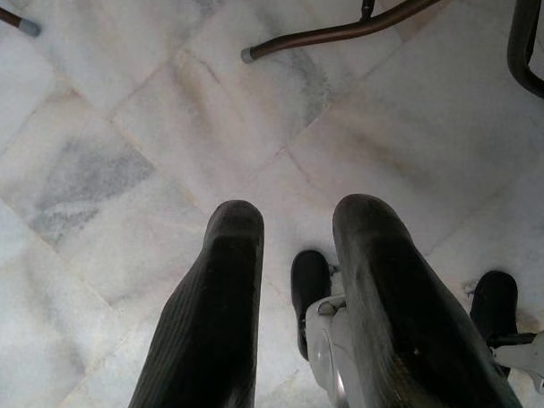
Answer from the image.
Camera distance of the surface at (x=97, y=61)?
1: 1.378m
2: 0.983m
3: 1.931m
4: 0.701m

4

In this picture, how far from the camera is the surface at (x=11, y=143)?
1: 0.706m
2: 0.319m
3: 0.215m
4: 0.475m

1

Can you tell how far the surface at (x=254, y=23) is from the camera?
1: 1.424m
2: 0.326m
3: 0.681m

3

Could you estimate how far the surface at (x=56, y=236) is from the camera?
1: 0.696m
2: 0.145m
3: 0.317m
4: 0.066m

1

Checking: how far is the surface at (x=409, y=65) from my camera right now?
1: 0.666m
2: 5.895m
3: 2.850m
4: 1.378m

1

